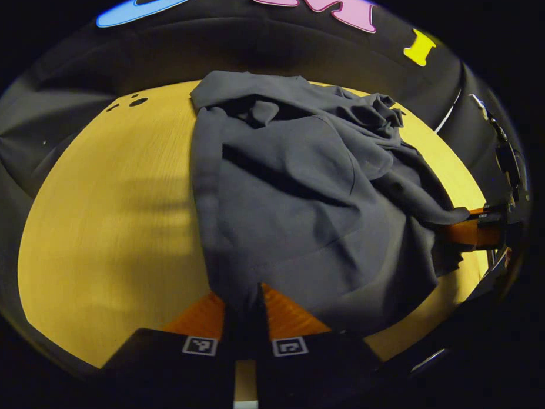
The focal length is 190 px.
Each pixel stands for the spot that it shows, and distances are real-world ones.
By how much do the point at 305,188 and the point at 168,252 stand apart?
0.489 ft

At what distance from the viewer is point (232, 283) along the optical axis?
0.438ft

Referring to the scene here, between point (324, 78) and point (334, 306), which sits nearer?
point (334, 306)

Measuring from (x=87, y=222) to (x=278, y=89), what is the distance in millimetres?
376

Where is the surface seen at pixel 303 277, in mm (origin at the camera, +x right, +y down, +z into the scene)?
(28, 70, 149)

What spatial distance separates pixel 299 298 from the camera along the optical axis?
13.7 cm

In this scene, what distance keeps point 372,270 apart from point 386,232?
55mm

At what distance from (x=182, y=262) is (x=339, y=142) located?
0.208 meters

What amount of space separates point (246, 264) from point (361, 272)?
10.7cm

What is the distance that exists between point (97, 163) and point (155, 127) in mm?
125

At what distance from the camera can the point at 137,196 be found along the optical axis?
176 millimetres

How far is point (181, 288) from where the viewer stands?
0.427ft

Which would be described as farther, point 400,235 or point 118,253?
point 400,235

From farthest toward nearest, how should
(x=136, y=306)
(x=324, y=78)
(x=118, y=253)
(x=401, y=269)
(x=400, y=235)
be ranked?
(x=324, y=78) > (x=400, y=235) > (x=401, y=269) > (x=118, y=253) > (x=136, y=306)

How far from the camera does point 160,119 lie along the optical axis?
276 millimetres

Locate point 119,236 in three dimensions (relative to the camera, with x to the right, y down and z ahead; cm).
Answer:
(-15.6, 3.7, 14.5)

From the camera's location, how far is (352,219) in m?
0.179

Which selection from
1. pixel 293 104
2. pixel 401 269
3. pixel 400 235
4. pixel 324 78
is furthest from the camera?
pixel 324 78

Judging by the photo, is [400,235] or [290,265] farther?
[400,235]

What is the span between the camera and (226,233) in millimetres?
160

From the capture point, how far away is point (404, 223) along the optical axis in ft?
0.640

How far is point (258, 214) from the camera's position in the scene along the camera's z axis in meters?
0.177

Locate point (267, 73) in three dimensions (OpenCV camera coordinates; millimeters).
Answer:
(1, -457, 451)
